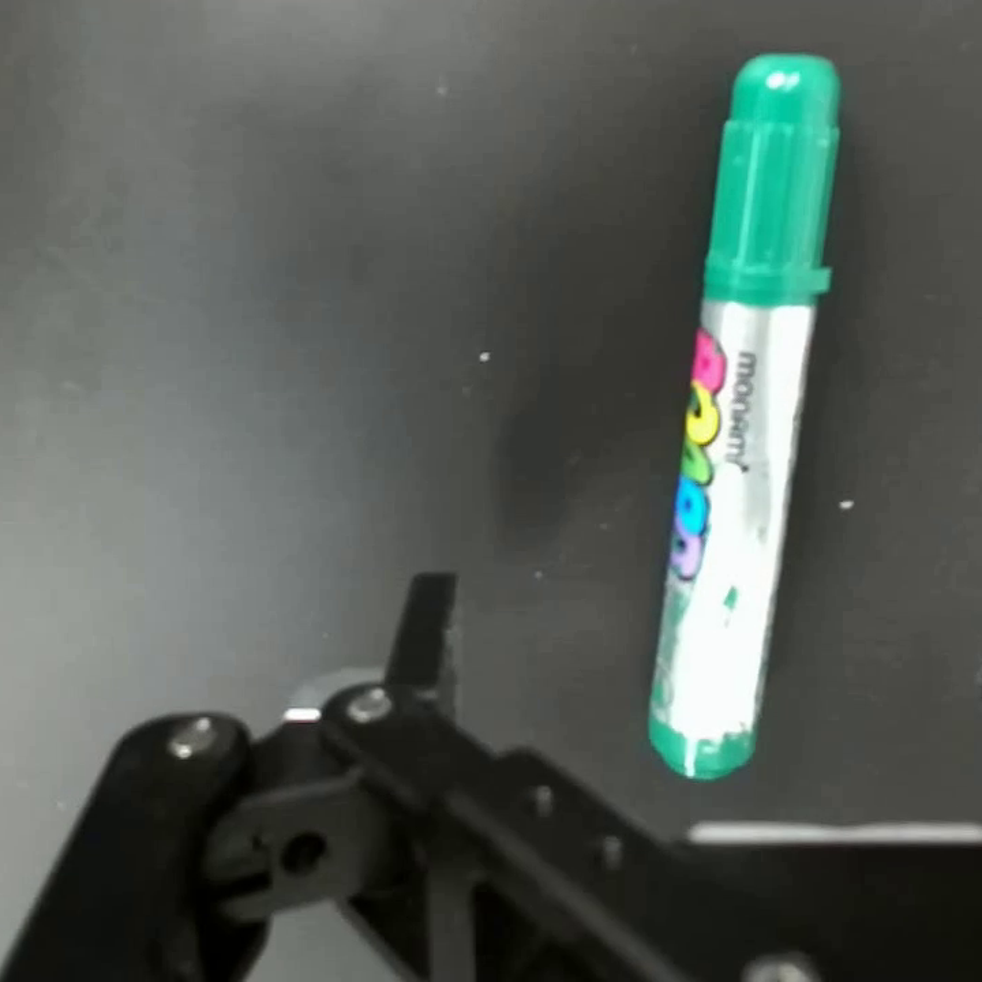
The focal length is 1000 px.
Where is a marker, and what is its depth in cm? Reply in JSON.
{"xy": [749, 423], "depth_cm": 15.2}
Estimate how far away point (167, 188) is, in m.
0.150
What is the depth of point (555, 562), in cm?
18.0
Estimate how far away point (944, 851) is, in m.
0.095
